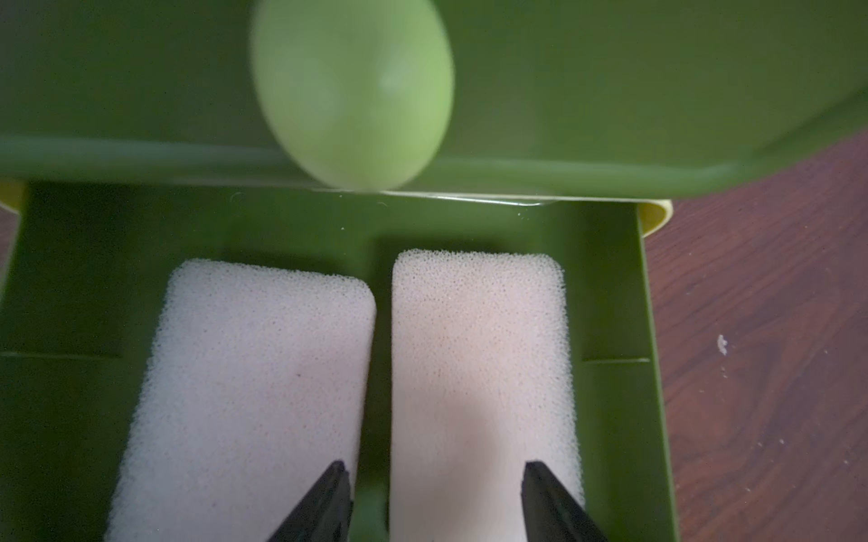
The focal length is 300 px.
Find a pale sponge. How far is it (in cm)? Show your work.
Pixel: (248, 413)
Edge pixels: (140, 398), (360, 425)
Apparent size = √((360 - 140)² + (425 - 398)²) = 222 px
True size ≈ 7.0 cm
Distance from the camera = focal length · true size / apparent size = 300 · 7.0 / 222 = 9.5 cm
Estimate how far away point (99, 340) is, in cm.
10.2
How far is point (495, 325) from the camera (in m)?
0.120
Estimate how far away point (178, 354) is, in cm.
10.1
